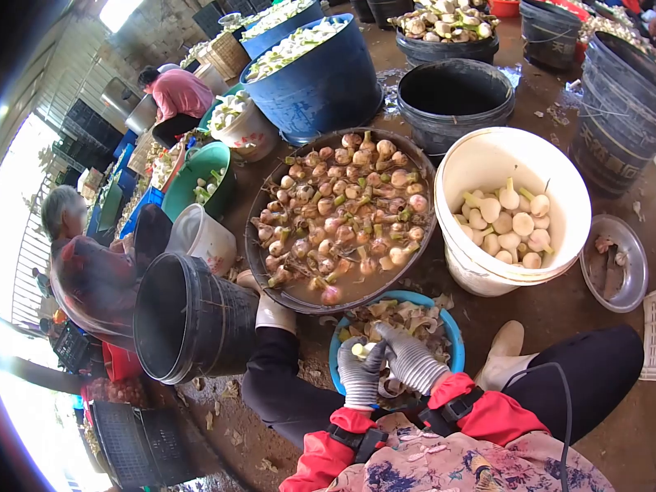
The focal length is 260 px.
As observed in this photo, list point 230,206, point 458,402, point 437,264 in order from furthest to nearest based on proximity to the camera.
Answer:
1. point 230,206
2. point 437,264
3. point 458,402

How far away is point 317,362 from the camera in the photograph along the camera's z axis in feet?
2.544

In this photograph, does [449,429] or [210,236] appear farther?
[210,236]

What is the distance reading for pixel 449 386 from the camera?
30.8cm

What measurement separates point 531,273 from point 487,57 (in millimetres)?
724

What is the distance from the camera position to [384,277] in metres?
0.623

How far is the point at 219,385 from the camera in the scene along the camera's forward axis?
0.909 m

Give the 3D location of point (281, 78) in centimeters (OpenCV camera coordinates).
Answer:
(-19.1, -60.0, 76.8)

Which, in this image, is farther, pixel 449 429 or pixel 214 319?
pixel 214 319

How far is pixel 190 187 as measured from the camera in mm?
1437

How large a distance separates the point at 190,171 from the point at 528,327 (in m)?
1.892

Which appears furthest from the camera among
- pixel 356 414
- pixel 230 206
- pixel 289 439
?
pixel 230 206

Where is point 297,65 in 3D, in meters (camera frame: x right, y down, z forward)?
(-0.130, -0.623, 0.716)

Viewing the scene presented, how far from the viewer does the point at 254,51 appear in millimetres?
1252

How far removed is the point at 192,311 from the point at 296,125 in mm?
848

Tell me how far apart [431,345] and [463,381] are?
27.5cm

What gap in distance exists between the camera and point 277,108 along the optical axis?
0.930 metres

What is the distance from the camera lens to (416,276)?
73.3 cm

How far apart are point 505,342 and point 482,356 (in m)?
0.101

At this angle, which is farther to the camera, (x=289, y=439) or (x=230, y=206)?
(x=230, y=206)

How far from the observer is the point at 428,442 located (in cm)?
28.0

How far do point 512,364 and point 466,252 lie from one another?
29.6 cm

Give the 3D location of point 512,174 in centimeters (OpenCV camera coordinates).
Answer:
(43.8, -18.1, 47.8)
